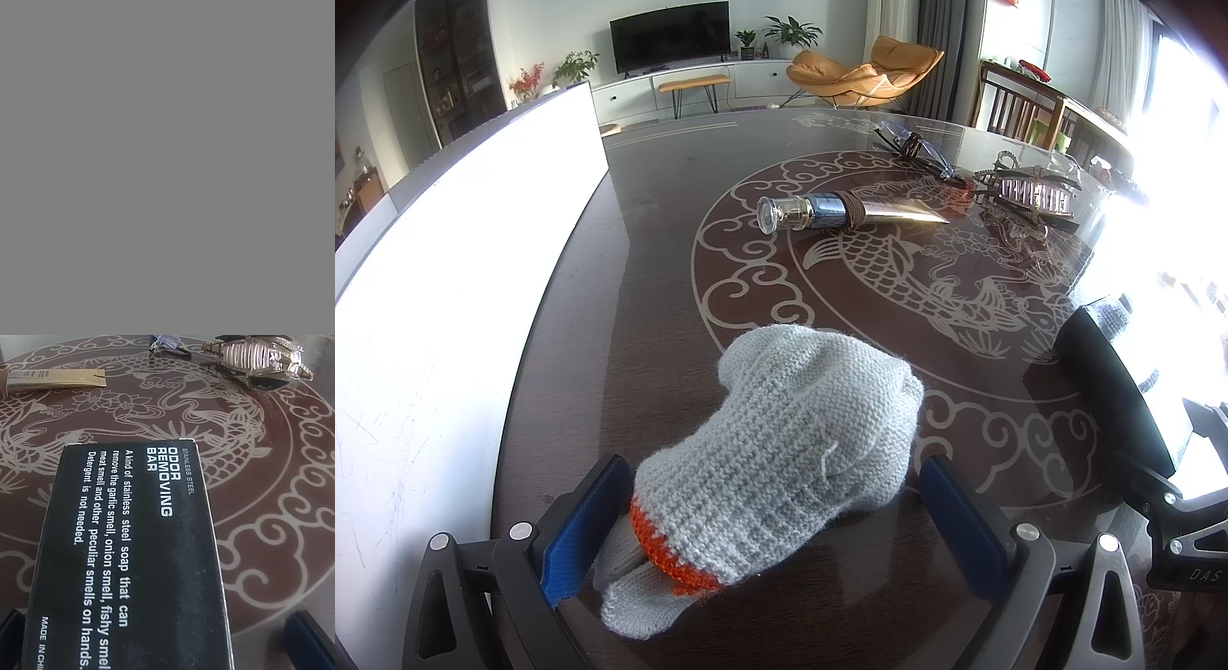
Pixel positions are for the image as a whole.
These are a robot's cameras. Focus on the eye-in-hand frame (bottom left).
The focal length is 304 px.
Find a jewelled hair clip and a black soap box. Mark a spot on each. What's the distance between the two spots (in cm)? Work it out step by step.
Jewelled hair clip: at (257, 355), depth ≈ 21.2 cm
Black soap box: at (131, 577), depth ≈ 9.8 cm
Offset in the image plane ≈ 18.5 cm
Depth offset = 21.2 - 9.8 = 11.4 cm
Straight-line distance = √(offset in the image plane² + depth offset²) = √(18.5² + 11.4²) = 21.7 cm
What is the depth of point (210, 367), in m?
0.255
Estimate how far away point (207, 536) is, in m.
0.108
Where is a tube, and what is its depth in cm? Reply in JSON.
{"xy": [25, 382], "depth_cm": 21.8}
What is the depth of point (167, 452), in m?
0.135
